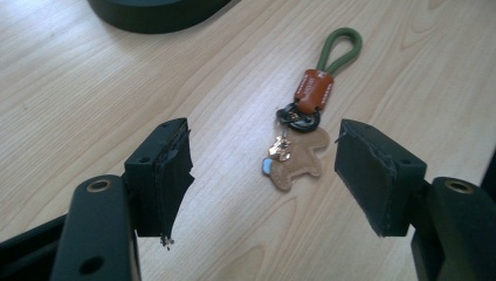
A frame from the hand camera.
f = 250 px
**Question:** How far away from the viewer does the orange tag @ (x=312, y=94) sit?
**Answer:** I'd estimate 20.1 centimetres.

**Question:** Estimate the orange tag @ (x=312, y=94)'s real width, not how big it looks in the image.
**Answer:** Around 2.5 centimetres, I'd say.

